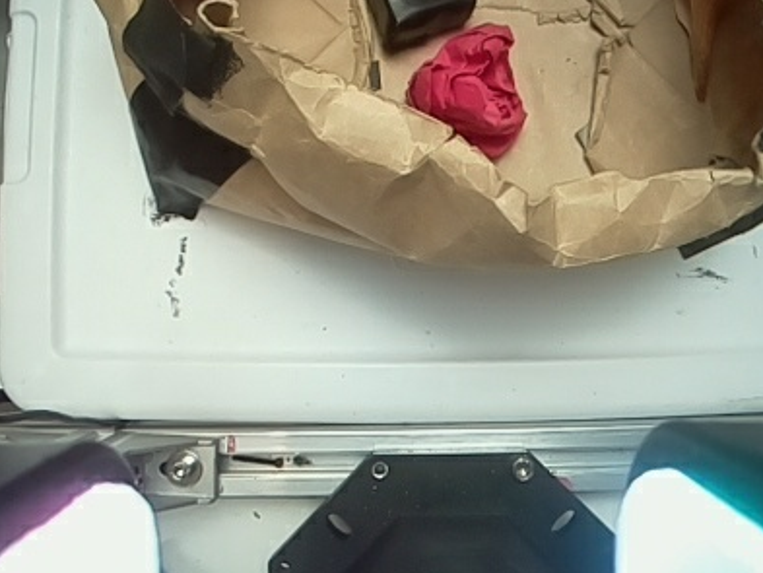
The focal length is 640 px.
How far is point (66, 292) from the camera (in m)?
0.287
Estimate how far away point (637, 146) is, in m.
0.291
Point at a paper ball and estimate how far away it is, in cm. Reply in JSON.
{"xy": [472, 84], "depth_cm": 25.8}
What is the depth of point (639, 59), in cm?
29.3
